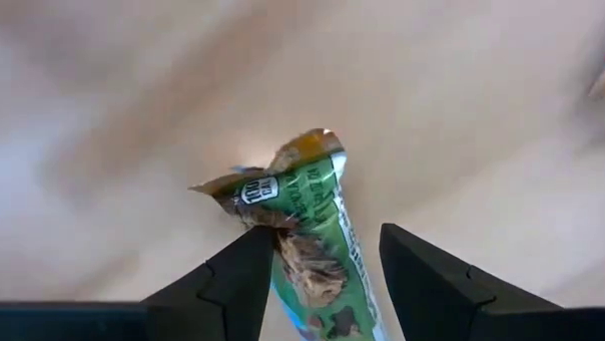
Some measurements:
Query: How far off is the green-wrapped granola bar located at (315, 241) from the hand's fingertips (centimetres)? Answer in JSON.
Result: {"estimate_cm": 0.9}
